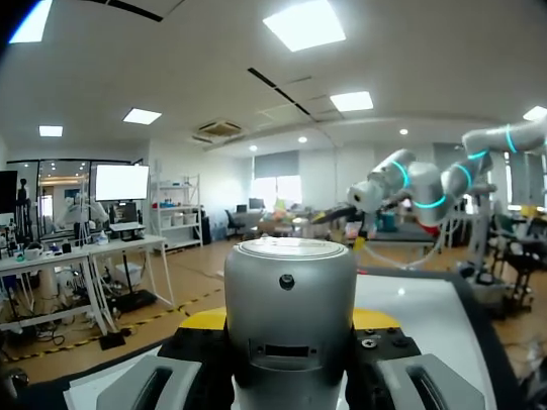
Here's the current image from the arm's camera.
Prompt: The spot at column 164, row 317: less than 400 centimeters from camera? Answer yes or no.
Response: Yes.

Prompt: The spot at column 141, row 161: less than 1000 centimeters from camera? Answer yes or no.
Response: Yes.

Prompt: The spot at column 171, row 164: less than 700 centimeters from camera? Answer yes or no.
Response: Yes.

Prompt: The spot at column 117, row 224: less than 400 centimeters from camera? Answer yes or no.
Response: Yes.

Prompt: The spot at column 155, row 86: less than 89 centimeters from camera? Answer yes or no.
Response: No.

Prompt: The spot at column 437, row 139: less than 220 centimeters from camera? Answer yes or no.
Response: No.

